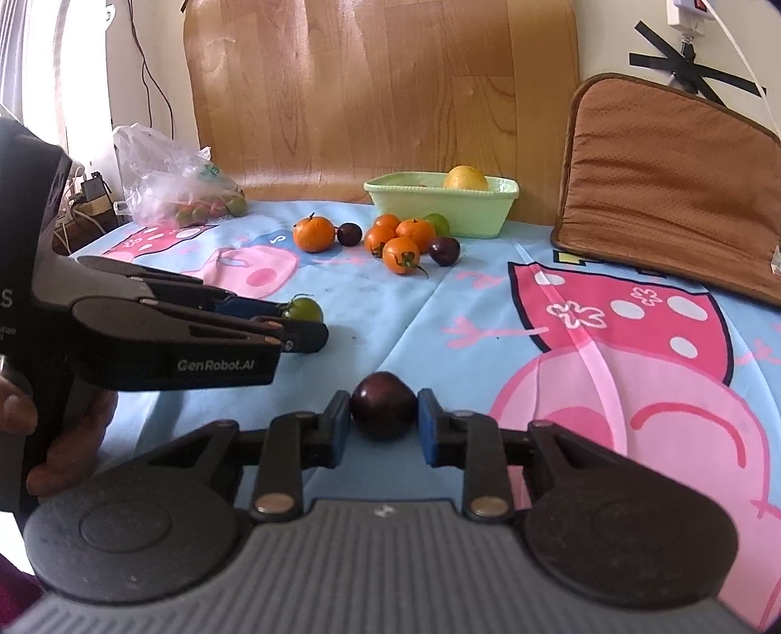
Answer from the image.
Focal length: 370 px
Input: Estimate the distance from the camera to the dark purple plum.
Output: roughly 0.134 meters
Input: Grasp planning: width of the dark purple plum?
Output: roughly 0.027 meters
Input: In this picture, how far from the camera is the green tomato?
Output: roughly 0.211 meters
